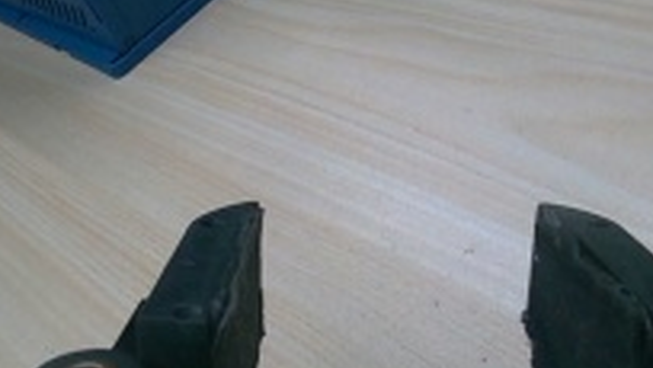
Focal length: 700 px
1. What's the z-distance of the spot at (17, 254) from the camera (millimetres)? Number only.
221
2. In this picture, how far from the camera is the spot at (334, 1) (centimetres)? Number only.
26.3
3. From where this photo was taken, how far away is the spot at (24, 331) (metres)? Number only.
0.199
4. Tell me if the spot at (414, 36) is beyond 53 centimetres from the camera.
no
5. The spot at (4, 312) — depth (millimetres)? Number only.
206
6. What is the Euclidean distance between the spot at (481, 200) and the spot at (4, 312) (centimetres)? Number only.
14.3
